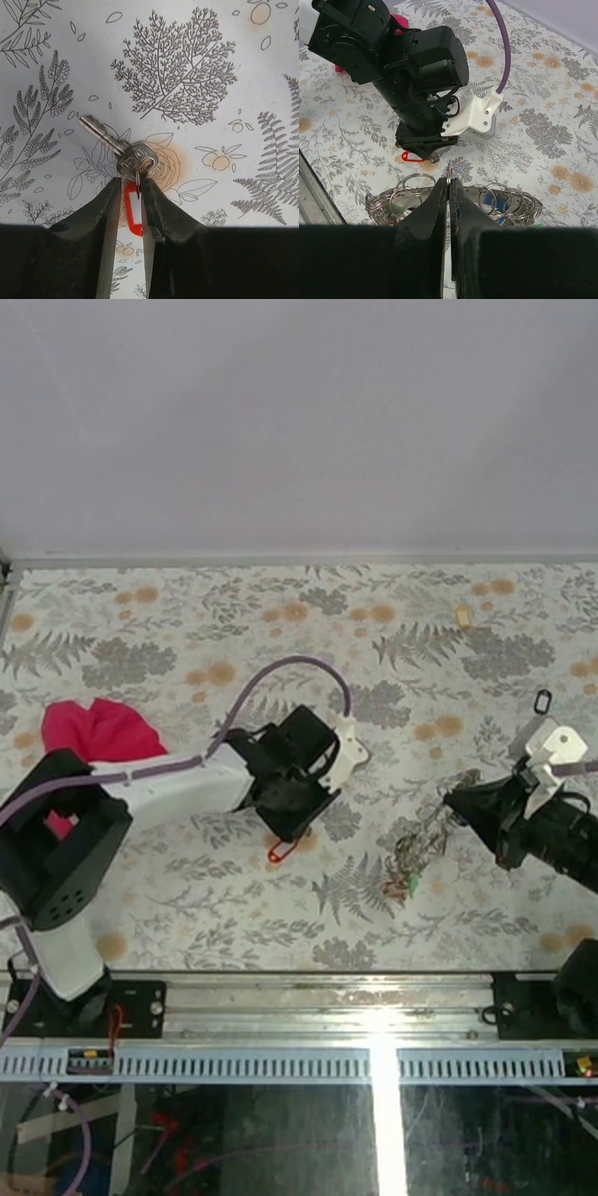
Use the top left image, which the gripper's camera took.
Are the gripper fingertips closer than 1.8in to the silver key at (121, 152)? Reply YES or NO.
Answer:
YES
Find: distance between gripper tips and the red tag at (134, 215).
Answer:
2.6cm
